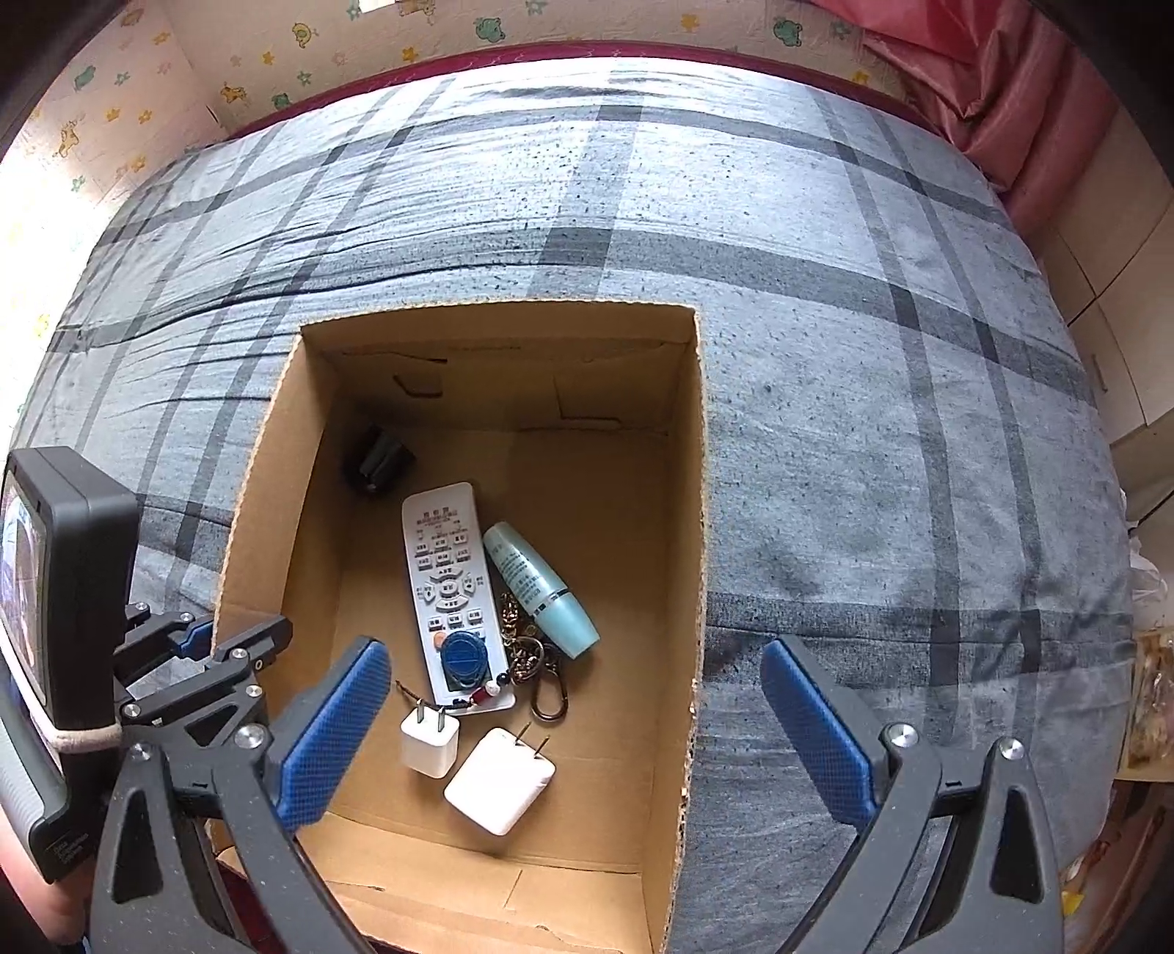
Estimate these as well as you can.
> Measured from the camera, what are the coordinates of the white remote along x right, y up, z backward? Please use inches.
(-3.0, -1.4, -9.6)
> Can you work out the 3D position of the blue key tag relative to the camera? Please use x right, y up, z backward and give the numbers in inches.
(-2.5, -3.2, -9.0)
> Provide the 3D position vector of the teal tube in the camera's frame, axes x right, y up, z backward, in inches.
(-0.8, -1.6, -9.3)
